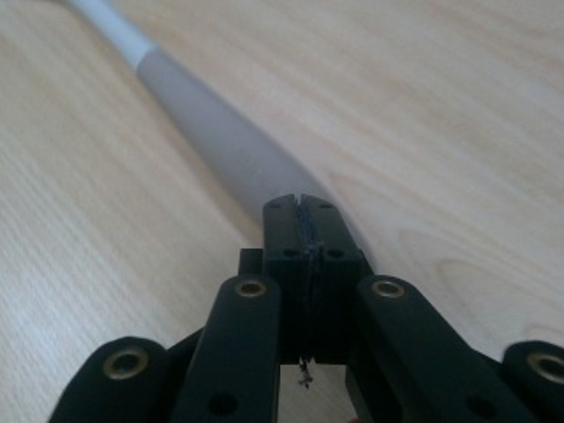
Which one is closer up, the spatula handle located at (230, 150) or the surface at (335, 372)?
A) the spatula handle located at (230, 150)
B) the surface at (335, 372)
B
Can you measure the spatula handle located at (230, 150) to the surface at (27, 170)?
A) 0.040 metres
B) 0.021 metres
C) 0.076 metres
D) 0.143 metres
C
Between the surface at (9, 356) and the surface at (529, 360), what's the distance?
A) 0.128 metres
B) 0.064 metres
A
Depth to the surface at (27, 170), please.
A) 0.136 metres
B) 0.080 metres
A
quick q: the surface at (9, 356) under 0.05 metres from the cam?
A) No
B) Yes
A
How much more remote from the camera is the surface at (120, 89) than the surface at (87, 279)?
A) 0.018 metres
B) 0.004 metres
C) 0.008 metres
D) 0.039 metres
D
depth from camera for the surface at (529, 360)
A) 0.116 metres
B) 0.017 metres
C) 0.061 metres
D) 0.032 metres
C
